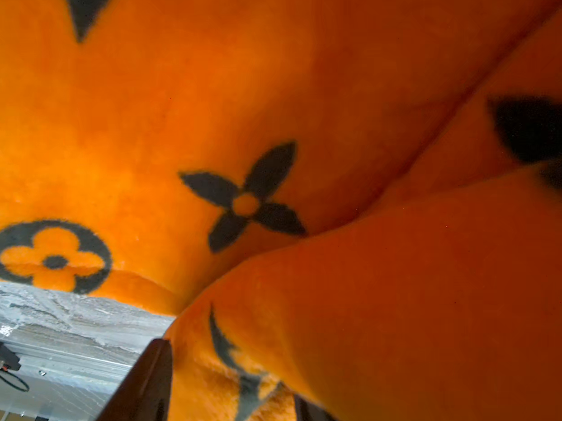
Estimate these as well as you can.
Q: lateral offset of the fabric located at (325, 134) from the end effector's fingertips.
Right: 2.3 centimetres.
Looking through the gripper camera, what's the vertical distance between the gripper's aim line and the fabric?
Up: 6.2 centimetres.
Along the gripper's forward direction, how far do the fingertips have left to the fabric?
1.7 centimetres.
